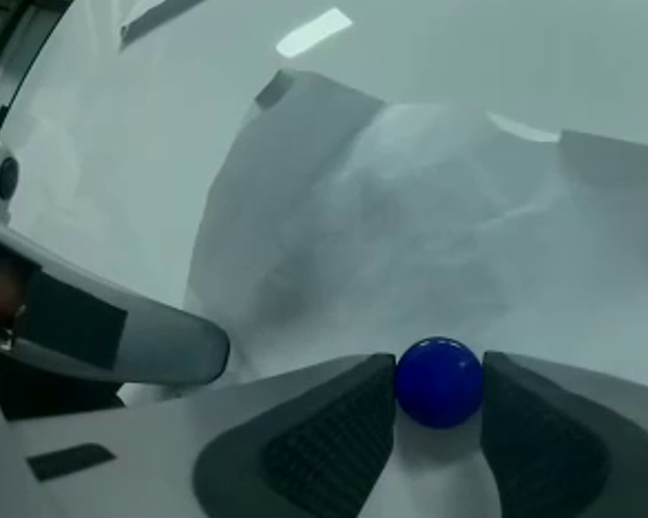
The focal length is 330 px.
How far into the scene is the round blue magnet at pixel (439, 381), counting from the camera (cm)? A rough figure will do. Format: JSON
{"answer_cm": 11}
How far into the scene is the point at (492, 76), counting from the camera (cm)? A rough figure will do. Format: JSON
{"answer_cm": 11}
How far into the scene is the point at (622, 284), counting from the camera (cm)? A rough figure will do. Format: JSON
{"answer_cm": 8}
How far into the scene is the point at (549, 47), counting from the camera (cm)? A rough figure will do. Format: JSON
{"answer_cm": 10}
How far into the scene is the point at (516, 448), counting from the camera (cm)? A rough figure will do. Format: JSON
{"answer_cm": 8}
